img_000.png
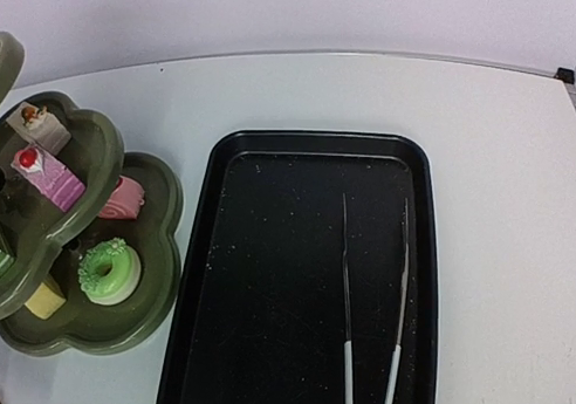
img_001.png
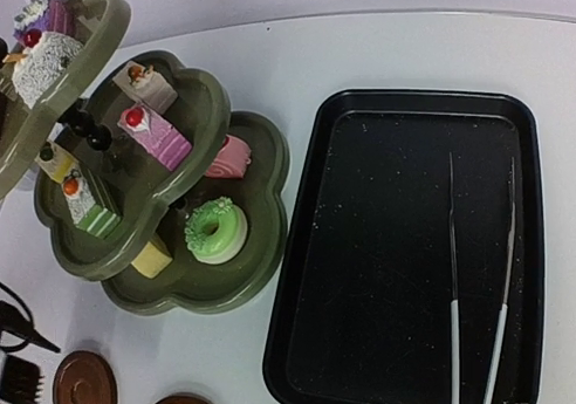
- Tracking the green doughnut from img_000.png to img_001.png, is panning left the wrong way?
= yes
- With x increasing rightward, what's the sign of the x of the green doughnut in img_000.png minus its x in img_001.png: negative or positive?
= negative
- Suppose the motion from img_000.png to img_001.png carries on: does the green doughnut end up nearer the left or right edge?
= right
